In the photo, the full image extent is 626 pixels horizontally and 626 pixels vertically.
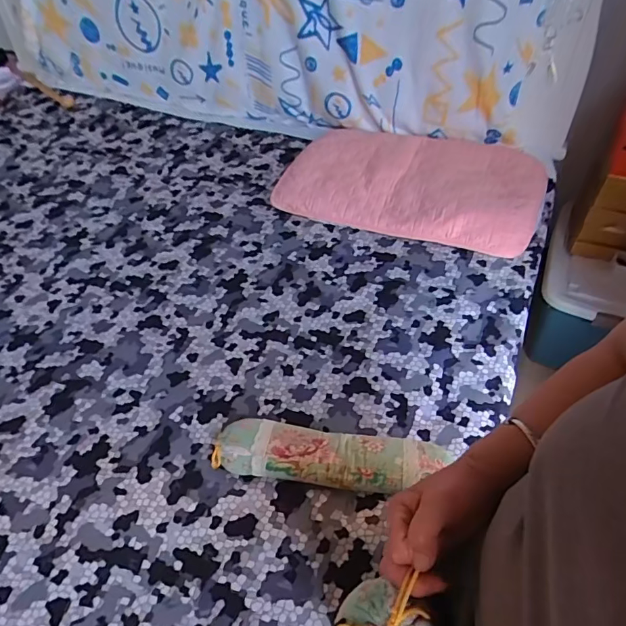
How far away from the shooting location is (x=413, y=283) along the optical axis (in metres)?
1.061

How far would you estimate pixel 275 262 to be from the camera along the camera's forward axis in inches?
45.47

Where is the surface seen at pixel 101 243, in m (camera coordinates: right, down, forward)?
(-0.577, -0.186, 1.289)

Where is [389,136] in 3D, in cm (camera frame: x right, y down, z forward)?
(23.9, -54.1, 144.7)

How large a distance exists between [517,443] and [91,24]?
2347mm

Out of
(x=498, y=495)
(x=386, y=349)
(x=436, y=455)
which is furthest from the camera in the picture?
(x=386, y=349)

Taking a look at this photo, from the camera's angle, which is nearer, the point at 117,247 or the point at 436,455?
the point at 436,455

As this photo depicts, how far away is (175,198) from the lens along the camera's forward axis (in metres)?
1.439

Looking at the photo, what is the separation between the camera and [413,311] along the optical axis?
0.995m

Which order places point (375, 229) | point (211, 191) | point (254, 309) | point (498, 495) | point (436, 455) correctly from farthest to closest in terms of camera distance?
1. point (211, 191)
2. point (375, 229)
3. point (254, 309)
4. point (436, 455)
5. point (498, 495)

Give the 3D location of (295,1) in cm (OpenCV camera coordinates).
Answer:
(-5.4, -101.4, 158.5)

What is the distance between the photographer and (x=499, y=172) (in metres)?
1.317

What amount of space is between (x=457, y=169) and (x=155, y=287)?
0.854 m

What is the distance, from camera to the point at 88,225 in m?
1.369

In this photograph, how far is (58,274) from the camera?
1205 mm

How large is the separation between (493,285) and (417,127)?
2.652 ft

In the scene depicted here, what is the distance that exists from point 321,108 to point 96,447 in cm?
138.8

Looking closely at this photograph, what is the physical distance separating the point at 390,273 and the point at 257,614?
762 mm

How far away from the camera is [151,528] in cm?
69.9

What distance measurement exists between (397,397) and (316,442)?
0.663 feet

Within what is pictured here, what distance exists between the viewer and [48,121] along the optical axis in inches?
78.63

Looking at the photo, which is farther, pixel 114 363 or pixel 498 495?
pixel 114 363

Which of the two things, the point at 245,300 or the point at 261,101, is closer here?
the point at 245,300
